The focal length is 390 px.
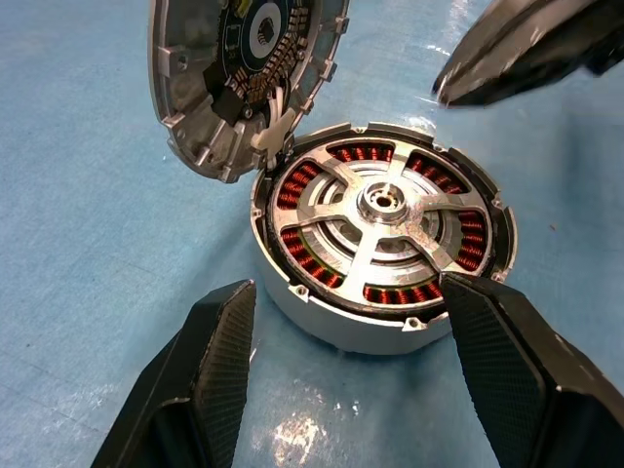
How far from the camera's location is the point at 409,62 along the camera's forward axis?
0.808 feet

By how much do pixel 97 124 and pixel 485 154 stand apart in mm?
194

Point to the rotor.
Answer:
[385, 210]

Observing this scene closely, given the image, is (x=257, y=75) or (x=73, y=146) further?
(x=73, y=146)

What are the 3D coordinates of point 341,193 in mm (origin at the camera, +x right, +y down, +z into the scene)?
(11, -16, 137)

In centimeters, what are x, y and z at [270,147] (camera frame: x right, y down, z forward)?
(-1.4, -3.1, 12.9)

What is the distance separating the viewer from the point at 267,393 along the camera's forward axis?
0.119 meters

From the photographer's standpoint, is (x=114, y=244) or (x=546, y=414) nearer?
(x=546, y=414)

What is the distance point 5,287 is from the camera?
0.131 meters

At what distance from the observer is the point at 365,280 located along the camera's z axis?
0.379 feet

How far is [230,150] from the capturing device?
0.111m

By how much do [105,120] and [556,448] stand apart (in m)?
0.210

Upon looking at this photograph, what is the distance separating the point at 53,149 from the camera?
0.172 m

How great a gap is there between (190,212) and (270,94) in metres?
0.062

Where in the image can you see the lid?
[190, 98]

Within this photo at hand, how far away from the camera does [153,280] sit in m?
0.139

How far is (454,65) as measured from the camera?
0.127 metres

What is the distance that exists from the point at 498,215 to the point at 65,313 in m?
0.153

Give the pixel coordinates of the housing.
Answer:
(322, 321)

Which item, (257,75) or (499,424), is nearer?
(499,424)
